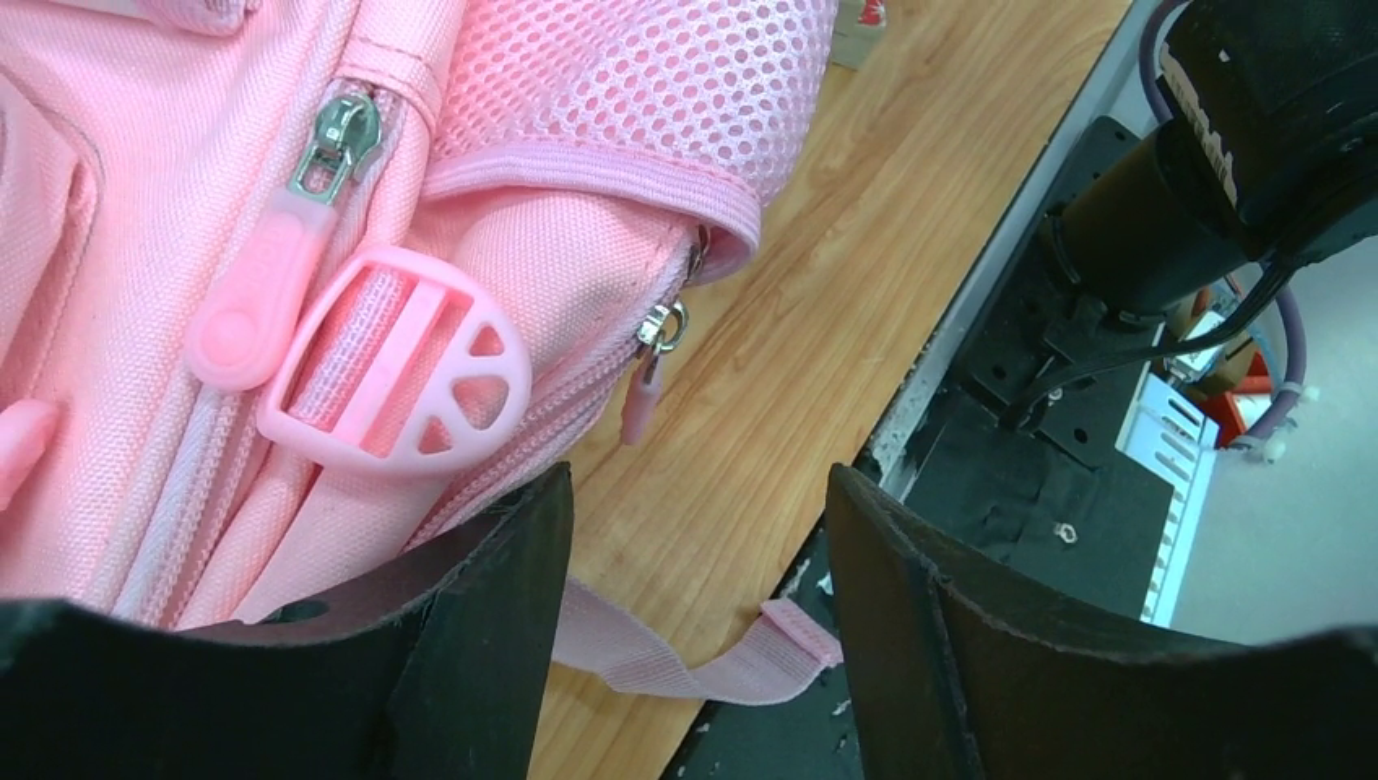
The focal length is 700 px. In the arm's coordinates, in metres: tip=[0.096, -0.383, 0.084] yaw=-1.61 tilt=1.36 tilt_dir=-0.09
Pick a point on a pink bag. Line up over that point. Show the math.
Pink bag: pixel (371, 212)
Where the gripper would land: (632, 560)
Error right in the image ≈ -0.064 m
Error up in the image ≈ 0.024 m
Image right, in the arm's axes = (cos(yaw), sin(yaw)) = (cos(-1.61), sin(-1.61)) = (-0.039, -0.999)
Image up, in the arm's axes = (-sin(yaw), cos(yaw)) = (0.999, -0.039)
Move = error right × image right + error up × image up = -0.064 × (-0.039, -0.999) + 0.024 × (0.999, -0.039) = (0.026, 0.063) m
Target = tip + move = (0.096, -0.383) + (0.026, 0.063) = (0.122, -0.320) m
Length of the move = √(0.026² + 0.063²) = 0.068 m
Lined up before the move (within 0.02 m)? 0.068 ≥ 0.02, so no
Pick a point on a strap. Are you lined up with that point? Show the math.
Strap: pixel (762, 673)
Where the gripper would land: (632, 560)
Error right in the image ≈ 0.041 m
Error up in the image ≈ -0.031 m
Image right, in the arm's axes = (cos(yaw), sin(yaw)) = (cos(-1.61), sin(-1.61)) = (-0.039, -0.999)
Image up, in the arm's axes = (-sin(yaw), cos(yaw)) = (0.999, -0.039)
Move = error right × image right + error up × image up = 0.041 × (-0.039, -0.999) + (-0.031) × (0.999, -0.039) = (-0.033, -0.040) m
Target = tip + move = (0.096, -0.383) + (-0.033, -0.040) = (0.063, -0.423) m
Length of the move = √((-0.033)² + (-0.040)²) = 0.052 m
Lined up (within 0.02 m)? 0.052 ≥ 0.02, so no
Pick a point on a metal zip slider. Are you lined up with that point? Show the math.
Metal zip slider: pixel (241, 329)
Where the gripper would land: (632, 560)
Error right in the image ≈ -0.078 m
Error up in the image ≈ 0.002 m
Image right, in the arm's axes = (cos(yaw), sin(yaw)) = (cos(-1.61), sin(-1.61)) = (-0.039, -0.999)
Image up, in the arm's axes = (-sin(yaw), cos(yaw)) = (0.999, -0.039)
Move = error right × image right + error up × image up = -0.078 × (-0.039, -0.999) + 0.002 × (0.999, -0.039) = (0.005, 0.078) m
Target = tip + move = (0.096, -0.383) + (0.005, 0.078) = (0.101, -0.305) m
Length of the move = √(0.005² + 0.078²) = 0.078 m
Lined up (within 0.02 m)? 0.078 ≥ 0.02, so no
